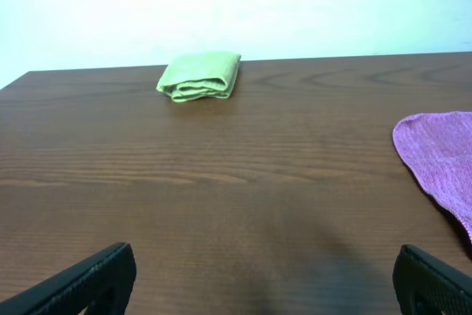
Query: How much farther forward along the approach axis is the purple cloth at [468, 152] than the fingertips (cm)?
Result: about 23.9 centimeters
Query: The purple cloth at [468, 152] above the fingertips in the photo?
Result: yes
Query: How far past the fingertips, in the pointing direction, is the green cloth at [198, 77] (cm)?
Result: about 39.1 centimeters
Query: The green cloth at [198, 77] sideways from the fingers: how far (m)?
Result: 0.100 meters left
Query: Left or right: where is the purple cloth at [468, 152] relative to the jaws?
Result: right
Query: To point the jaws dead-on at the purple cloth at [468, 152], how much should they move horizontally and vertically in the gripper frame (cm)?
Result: 25.0 centimeters right; 7.2 centimeters down
